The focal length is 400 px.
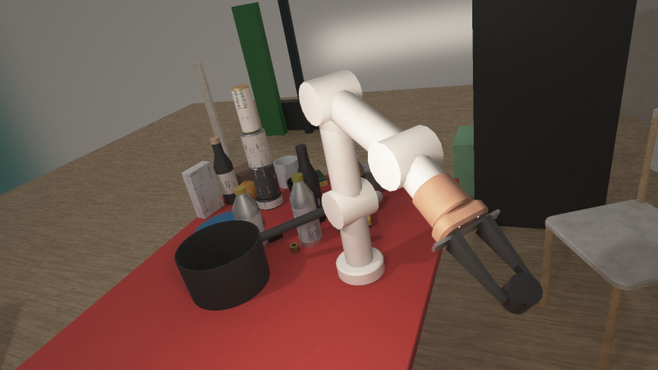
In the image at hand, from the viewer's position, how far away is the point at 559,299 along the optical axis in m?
1.859

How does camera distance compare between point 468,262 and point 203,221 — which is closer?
point 468,262

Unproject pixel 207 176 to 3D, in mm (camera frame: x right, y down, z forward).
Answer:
(-390, -27, 1298)

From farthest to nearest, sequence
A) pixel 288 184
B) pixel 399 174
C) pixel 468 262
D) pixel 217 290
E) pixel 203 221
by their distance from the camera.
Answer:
1. pixel 203 221
2. pixel 288 184
3. pixel 217 290
4. pixel 399 174
5. pixel 468 262

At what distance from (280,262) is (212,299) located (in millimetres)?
199

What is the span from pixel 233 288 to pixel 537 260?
1.796m

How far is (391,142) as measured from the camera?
2.063ft

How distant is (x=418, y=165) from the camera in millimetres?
619

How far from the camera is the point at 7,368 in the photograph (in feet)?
6.790

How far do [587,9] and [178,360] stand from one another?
2063 millimetres

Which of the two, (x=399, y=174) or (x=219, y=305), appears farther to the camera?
(x=219, y=305)

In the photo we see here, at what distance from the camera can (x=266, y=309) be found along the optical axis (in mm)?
884

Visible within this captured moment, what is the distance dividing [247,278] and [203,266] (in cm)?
19.4

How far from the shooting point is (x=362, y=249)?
883mm

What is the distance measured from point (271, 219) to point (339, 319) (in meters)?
0.485

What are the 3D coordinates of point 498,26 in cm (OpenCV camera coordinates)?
(81.0, -76.1, 193.4)

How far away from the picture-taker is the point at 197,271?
85.7cm

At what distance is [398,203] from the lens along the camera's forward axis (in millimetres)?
1187

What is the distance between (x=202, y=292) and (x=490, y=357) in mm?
1303

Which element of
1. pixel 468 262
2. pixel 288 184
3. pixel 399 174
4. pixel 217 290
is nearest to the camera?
pixel 468 262

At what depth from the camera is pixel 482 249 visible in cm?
226.9

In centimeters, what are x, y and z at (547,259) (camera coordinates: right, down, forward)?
(93.0, 31.7, 172.1)
